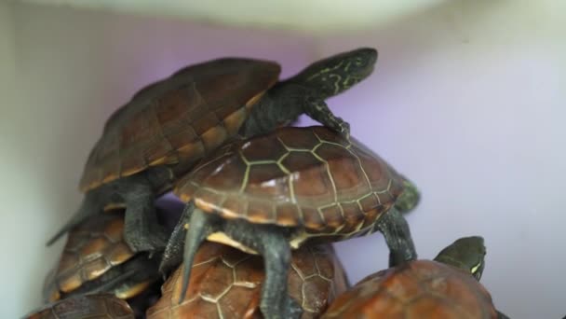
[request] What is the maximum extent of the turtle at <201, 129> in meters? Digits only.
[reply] 0.20
